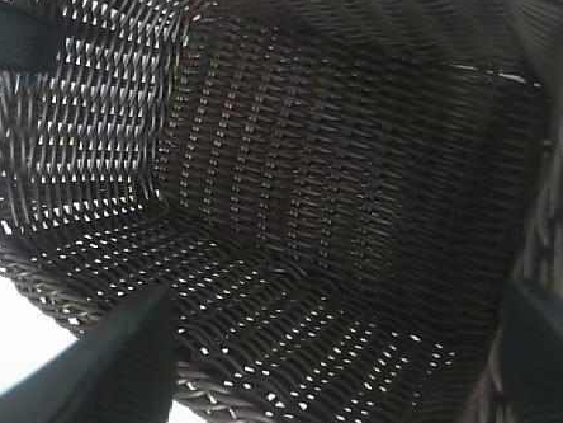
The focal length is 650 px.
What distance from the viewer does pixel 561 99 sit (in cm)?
17.9

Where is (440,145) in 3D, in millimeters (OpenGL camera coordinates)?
(76, 31, -305)

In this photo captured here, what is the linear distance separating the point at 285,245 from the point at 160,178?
0.098 metres

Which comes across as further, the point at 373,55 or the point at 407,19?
the point at 373,55

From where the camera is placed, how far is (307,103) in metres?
0.345

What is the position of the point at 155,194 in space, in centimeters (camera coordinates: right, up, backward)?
(-7.6, 1.0, -40.0)

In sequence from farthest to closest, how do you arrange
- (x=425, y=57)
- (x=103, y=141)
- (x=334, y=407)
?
(x=103, y=141) > (x=425, y=57) > (x=334, y=407)

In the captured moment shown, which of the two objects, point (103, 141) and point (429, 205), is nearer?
point (429, 205)

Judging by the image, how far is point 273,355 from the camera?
27.8 centimetres

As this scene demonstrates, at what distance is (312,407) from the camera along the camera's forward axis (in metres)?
0.249

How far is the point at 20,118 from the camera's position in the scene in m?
0.346

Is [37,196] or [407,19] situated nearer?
[407,19]

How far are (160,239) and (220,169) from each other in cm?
5.1

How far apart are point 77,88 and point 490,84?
8.54 inches

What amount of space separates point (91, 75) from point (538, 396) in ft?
1.028

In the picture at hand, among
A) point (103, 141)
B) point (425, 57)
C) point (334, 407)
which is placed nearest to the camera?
point (334, 407)

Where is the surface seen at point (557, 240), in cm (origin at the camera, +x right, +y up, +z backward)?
(7.4, -0.8, -17.3)

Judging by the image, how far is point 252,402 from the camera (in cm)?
24.7

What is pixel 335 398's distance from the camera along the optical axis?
25.6 cm

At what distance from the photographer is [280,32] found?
355 mm

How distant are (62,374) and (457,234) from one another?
238 millimetres

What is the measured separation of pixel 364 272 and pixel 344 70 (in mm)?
105

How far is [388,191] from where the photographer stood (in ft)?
1.046
